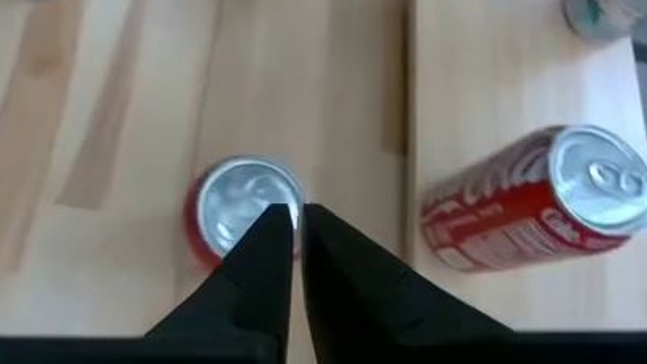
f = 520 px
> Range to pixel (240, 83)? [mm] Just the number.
395
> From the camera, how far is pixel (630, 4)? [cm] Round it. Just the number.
40
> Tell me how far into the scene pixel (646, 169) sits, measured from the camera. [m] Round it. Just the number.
0.26
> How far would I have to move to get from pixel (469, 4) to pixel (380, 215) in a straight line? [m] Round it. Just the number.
0.19
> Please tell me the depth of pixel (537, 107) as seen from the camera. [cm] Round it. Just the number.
42
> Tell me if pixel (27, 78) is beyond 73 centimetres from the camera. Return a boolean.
false
